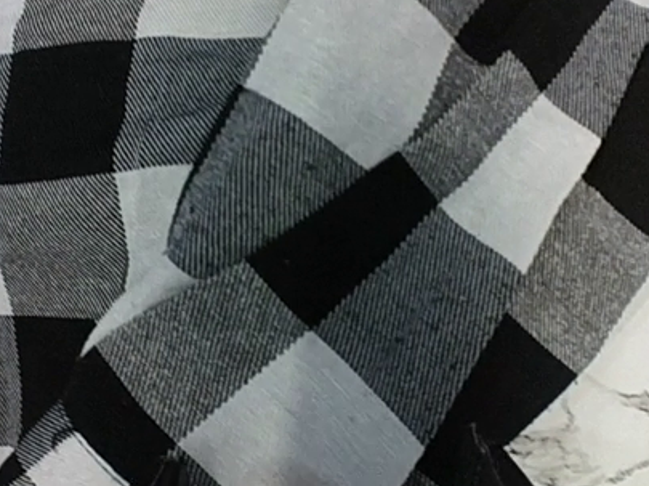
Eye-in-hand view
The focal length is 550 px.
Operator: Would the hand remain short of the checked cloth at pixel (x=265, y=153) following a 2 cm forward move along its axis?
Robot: Yes
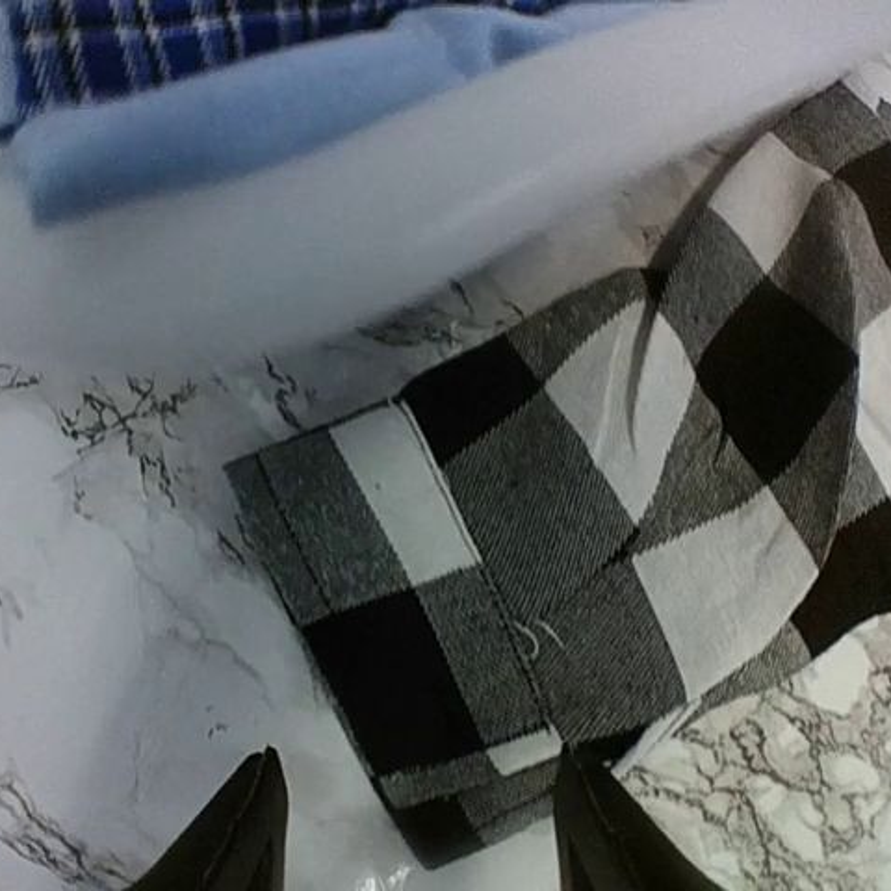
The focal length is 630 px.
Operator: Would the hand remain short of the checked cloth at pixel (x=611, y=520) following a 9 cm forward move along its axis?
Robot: No
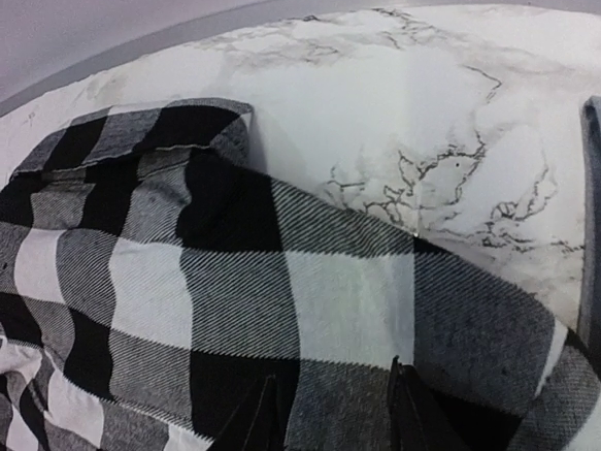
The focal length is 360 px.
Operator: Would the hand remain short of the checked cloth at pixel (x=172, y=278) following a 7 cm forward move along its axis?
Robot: No
